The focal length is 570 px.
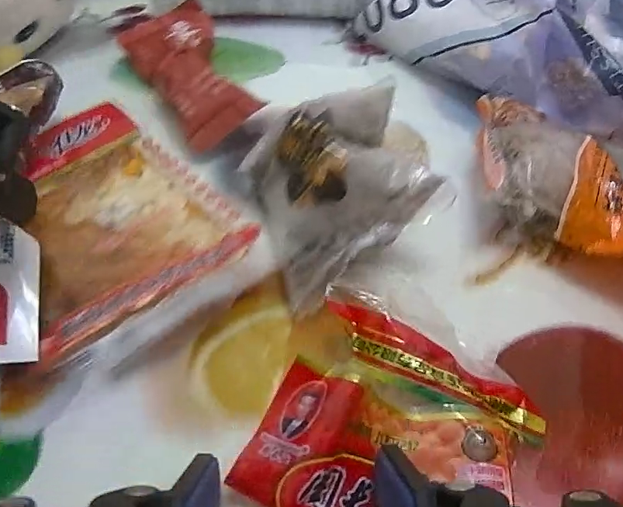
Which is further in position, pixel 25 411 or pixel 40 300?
pixel 40 300

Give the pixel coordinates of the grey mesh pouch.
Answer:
(333,182)

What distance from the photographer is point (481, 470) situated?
153 mm

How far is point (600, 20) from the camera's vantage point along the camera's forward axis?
27.9 centimetres

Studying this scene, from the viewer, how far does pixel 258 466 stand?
0.512 feet

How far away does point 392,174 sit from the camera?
8.31 inches

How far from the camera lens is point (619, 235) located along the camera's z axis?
0.223 metres

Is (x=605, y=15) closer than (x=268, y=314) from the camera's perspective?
No

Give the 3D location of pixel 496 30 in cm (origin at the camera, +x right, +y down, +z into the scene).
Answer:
(10.4, -12.8, 29.8)

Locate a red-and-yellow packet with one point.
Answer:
(386, 438)

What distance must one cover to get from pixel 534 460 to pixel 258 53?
0.291 metres

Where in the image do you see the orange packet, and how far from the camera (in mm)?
(579, 199), 228 mm

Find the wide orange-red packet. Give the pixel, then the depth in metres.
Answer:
(131, 222), 0.228 metres

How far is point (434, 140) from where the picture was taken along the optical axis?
0.297 metres

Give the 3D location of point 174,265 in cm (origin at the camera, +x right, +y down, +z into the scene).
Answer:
(-5.1, 0.4, 21.0)

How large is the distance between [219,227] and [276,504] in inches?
4.48

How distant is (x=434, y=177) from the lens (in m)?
0.213

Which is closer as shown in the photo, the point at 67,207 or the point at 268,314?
the point at 268,314

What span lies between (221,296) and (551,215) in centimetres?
14.3

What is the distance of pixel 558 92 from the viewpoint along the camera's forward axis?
284 millimetres

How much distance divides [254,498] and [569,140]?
21.1 cm
